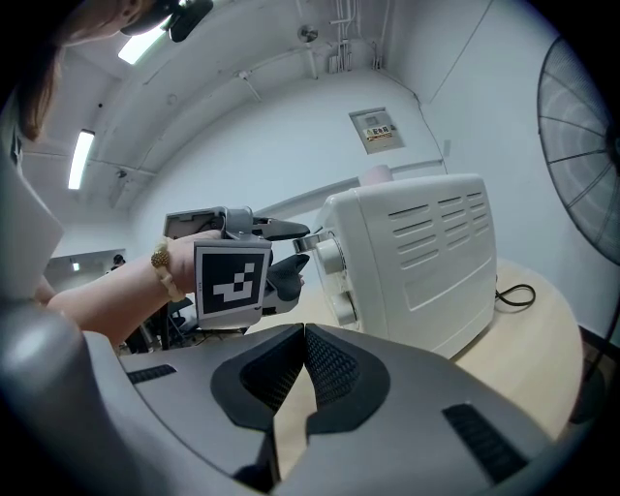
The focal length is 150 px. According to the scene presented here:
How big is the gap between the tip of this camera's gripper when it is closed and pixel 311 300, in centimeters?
51.4

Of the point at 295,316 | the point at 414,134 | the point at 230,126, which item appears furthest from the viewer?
the point at 230,126

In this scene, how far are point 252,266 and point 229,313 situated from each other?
0.134ft

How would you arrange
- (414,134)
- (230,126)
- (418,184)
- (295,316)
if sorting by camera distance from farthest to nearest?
1. (230,126)
2. (414,134)
3. (295,316)
4. (418,184)

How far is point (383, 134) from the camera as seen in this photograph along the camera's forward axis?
116.2 centimetres

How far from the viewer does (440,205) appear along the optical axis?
0.11 metres

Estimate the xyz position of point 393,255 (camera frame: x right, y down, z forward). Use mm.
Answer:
(73, 4, 114)

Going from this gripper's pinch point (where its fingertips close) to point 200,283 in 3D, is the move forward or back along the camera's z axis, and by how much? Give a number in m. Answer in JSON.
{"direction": "back", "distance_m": 0.027}

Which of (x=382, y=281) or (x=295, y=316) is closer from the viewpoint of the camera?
(x=382, y=281)

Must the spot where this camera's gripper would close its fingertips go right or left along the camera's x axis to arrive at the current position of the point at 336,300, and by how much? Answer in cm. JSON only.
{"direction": "right", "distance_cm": 3.7}

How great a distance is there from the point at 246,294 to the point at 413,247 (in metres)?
0.15

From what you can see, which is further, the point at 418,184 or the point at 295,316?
the point at 295,316

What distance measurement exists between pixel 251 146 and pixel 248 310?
6.131ft

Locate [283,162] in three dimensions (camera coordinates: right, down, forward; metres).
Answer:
(-0.253, -0.903, 1.352)

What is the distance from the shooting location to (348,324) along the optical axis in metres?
0.14

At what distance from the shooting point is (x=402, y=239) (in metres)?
0.11

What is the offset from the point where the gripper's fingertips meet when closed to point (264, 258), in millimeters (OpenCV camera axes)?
(-26, -47, 1)

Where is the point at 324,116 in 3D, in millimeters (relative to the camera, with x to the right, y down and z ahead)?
(170, -1424, 1229)

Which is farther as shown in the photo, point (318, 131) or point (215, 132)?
point (215, 132)

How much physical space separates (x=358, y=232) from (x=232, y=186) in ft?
5.82

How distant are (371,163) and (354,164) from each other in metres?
0.17

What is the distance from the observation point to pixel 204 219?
0.462 feet

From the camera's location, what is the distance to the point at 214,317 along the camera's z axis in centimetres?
9.1

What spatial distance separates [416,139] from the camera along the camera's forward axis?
1089mm

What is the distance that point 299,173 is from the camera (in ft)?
4.39

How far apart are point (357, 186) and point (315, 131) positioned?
73.3cm

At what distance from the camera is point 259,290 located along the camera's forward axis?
0.363ft
